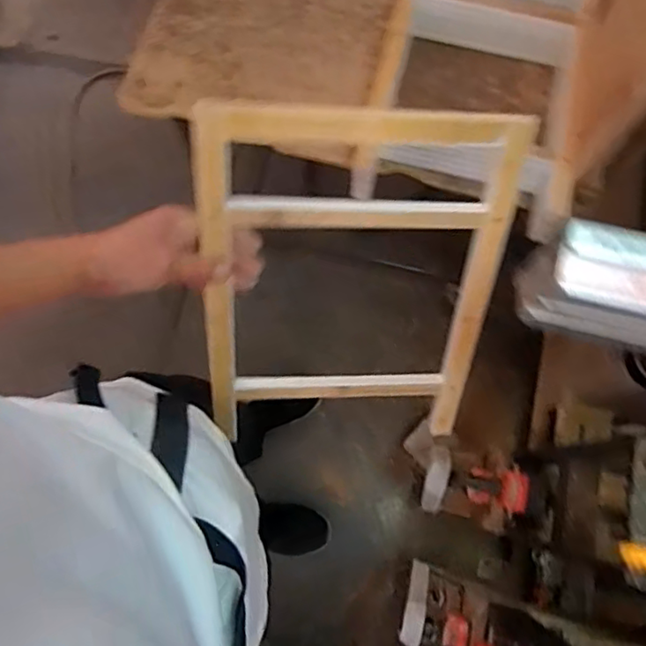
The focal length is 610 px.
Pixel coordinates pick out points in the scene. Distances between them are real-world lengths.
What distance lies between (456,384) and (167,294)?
1124 mm

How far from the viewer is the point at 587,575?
1.089 meters

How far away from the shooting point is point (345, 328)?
1496 mm

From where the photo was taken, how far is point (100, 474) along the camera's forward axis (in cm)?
35.9

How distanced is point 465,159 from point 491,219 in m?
0.334

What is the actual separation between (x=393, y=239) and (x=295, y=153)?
0.568 meters

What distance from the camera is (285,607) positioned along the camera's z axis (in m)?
1.388

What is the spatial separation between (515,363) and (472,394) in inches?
5.34

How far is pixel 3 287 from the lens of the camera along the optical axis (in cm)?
49.6

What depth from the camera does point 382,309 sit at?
1.482 meters

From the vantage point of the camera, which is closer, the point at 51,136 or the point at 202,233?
the point at 202,233

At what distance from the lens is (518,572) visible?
1.338 metres

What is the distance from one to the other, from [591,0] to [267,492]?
1176mm

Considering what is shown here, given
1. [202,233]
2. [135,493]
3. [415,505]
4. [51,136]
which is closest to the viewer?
[135,493]

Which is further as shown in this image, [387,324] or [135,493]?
[387,324]

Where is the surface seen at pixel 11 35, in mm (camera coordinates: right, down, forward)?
(-1018, -943, 1968)

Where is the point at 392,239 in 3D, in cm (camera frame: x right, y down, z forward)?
(16.3, -19.5, 139.4)

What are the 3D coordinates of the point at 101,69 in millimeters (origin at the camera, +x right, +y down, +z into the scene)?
(-698, -803, 1894)

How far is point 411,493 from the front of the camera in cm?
142.7

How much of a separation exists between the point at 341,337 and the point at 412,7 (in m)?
0.808

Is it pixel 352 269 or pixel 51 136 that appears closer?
pixel 352 269

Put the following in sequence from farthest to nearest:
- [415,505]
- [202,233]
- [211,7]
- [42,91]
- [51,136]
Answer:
1. [42,91]
2. [51,136]
3. [415,505]
4. [211,7]
5. [202,233]

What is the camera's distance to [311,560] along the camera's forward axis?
4.633 ft
